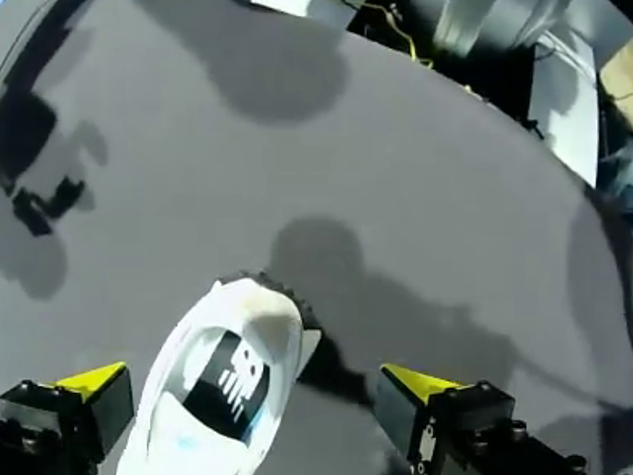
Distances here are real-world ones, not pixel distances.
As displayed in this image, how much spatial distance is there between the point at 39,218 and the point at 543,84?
93.0cm

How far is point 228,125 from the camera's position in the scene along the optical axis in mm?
298

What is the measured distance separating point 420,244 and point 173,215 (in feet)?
0.705

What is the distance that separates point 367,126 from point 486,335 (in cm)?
21.6

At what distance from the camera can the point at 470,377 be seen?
0.863 ft

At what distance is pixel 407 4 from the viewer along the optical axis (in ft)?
1.895

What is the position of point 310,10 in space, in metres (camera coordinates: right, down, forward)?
(0.004, -0.464, 0.591)

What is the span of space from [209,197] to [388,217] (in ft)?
0.507

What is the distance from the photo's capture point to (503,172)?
30.0cm

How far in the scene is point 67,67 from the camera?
1.022 ft

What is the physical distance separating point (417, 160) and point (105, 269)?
0.302 meters

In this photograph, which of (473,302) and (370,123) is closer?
(473,302)

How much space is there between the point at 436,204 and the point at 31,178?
0.426 meters

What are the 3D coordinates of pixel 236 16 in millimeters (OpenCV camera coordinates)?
(-83, -255, 327)

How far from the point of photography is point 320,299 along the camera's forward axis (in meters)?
0.272

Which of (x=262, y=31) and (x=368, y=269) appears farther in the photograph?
(x=262, y=31)

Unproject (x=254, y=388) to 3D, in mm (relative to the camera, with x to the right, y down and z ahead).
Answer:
(-39, 100, 209)

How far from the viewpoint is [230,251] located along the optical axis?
0.906 ft

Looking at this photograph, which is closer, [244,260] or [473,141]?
[244,260]

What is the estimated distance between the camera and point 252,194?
286mm

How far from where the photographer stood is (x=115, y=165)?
28.7 centimetres
